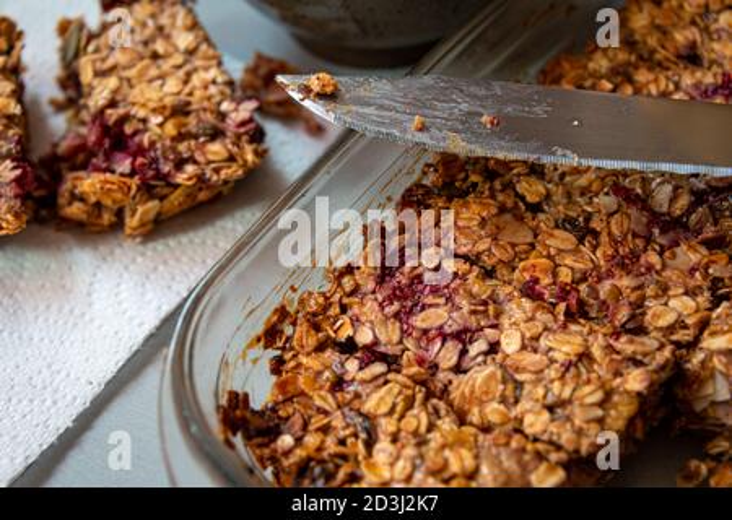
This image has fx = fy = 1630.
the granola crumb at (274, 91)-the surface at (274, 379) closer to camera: the surface at (274, 379)
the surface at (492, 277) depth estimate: 0.342 m
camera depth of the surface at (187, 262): 0.396 m
